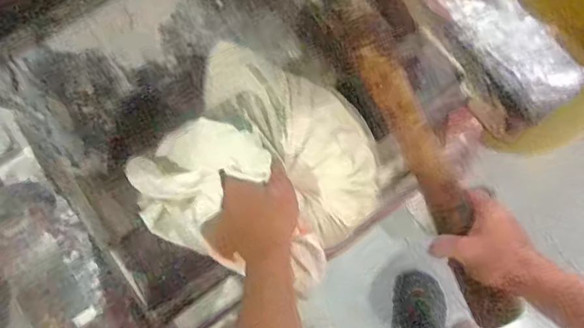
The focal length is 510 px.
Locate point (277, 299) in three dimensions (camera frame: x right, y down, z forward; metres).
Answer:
(-0.015, 0.134, 0.508)

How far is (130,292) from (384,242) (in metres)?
1.03

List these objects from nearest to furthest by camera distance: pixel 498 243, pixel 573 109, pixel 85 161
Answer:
pixel 498 243, pixel 85 161, pixel 573 109

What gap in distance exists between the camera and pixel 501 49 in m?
0.69

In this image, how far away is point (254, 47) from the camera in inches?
42.97

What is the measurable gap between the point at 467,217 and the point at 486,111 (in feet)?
0.74

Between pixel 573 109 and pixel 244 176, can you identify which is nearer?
pixel 244 176

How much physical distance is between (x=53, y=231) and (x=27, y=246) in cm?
3.3

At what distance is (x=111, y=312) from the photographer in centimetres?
59.6

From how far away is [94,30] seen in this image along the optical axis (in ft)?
3.40

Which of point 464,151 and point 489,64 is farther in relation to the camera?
point 464,151

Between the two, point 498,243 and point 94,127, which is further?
point 94,127

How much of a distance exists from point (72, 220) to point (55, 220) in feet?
0.06

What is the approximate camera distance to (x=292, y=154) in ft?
2.01

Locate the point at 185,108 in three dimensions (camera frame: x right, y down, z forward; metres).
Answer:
(-0.223, -0.116, 1.073)

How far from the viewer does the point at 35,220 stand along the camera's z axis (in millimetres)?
601

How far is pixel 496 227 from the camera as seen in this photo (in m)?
0.55

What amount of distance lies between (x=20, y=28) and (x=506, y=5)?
0.91 m

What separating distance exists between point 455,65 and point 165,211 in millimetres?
447

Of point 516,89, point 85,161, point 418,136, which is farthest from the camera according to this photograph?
point 85,161

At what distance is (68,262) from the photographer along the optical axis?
2.000ft

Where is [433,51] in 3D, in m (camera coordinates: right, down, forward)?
(0.200, -0.160, 0.728)

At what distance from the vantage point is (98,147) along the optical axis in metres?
1.03
